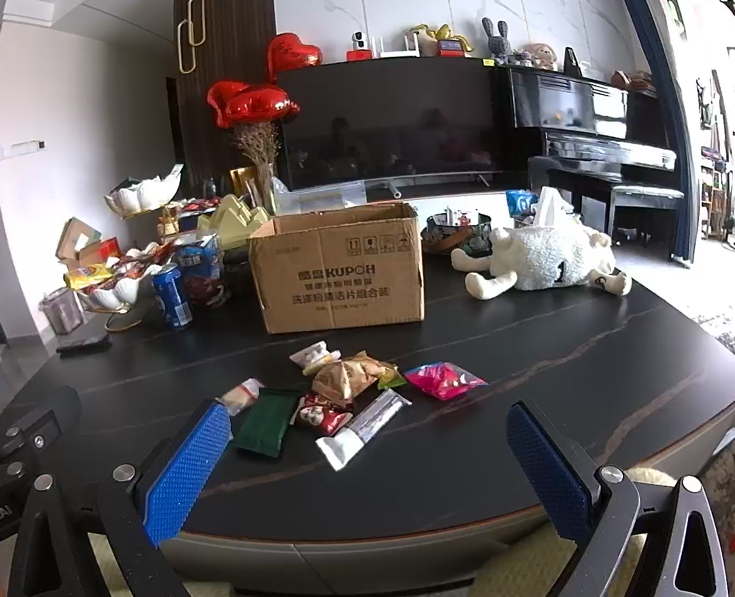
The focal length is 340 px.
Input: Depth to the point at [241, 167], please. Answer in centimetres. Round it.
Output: 177 cm
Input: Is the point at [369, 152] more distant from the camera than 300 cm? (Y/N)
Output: N
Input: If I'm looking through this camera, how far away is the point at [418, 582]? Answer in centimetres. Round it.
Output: 24 cm
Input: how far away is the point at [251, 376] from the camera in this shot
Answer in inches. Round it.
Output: 16 in
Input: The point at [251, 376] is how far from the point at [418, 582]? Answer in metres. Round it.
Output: 0.32 m
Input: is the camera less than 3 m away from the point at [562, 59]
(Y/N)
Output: Y
